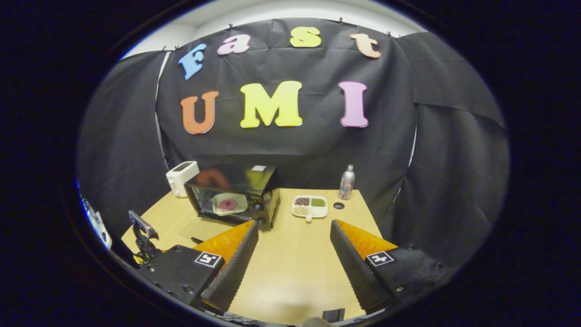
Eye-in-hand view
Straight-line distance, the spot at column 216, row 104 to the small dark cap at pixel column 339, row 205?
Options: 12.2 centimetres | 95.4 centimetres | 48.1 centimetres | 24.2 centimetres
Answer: 95.4 centimetres
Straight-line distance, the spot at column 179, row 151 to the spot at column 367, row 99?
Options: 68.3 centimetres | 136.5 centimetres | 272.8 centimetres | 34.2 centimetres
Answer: 136.5 centimetres
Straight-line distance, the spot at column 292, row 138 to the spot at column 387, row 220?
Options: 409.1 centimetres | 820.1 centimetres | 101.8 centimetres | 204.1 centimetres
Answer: 101.8 centimetres
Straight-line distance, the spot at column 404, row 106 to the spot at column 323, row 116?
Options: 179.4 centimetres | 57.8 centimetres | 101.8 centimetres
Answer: 57.8 centimetres
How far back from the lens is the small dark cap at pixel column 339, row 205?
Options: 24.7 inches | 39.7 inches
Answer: 24.7 inches
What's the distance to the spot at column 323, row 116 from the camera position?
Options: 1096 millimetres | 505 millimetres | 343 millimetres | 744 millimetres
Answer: 744 millimetres
